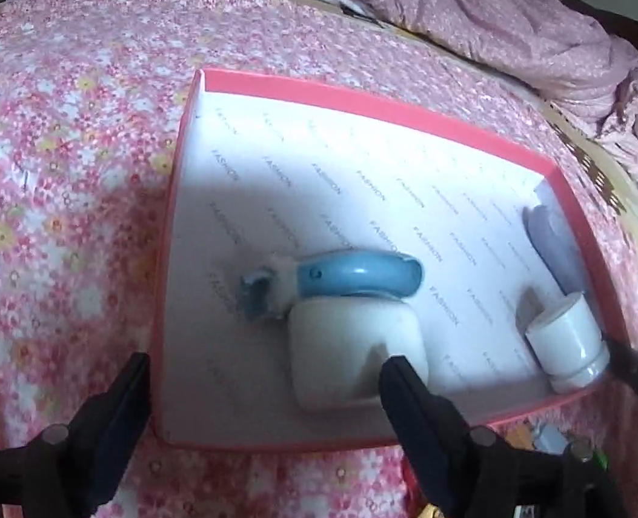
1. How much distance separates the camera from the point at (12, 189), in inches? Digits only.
4.8
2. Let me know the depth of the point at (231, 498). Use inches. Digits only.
4.2
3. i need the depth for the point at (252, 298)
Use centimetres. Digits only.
14.2
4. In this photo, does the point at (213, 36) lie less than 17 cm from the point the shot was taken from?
no
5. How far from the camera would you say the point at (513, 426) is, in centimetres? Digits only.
15.5
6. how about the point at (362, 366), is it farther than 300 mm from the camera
no
